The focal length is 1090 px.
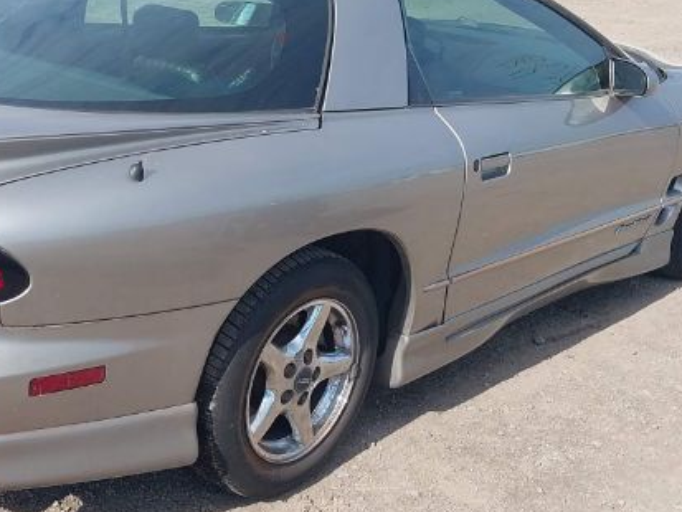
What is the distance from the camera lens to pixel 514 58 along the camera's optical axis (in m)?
4.13

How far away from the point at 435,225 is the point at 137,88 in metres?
1.04

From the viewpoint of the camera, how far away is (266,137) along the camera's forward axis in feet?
9.61

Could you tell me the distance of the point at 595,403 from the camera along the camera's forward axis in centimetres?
408

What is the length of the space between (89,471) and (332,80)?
134cm

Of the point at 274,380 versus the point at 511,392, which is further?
the point at 511,392

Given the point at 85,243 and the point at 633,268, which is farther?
the point at 633,268

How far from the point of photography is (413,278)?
11.2 feet

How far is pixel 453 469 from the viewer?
138 inches

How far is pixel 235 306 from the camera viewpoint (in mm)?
2828

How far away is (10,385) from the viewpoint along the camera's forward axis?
2400 millimetres

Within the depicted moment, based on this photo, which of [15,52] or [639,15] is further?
[639,15]

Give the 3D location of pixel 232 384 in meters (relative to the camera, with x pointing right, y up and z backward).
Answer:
(-0.29, -0.34, -2.87)

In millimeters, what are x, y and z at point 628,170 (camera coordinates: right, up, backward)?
(1119, 335, -4463)

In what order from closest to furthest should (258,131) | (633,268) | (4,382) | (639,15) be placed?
(4,382)
(258,131)
(633,268)
(639,15)

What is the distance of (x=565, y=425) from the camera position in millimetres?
3893

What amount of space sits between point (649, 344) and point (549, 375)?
62cm

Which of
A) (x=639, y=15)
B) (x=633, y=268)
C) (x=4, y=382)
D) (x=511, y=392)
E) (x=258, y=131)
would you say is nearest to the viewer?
(x=4, y=382)

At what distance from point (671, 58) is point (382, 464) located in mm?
9855

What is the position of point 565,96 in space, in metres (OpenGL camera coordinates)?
(0.82, 0.59, -4.15)

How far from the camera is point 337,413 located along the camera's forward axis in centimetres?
334

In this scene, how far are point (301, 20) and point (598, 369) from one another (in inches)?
76.0

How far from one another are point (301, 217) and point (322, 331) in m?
0.43
